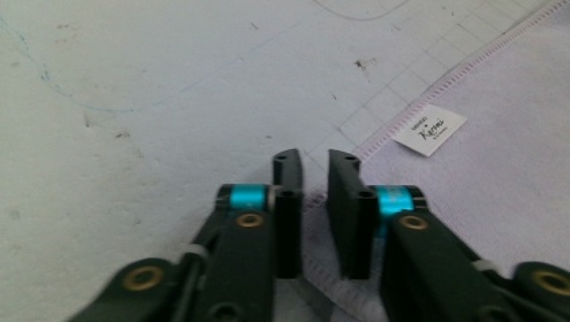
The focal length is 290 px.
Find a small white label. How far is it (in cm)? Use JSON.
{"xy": [429, 128], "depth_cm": 13.5}
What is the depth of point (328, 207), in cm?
9.3
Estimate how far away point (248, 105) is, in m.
0.13
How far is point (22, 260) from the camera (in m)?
0.09
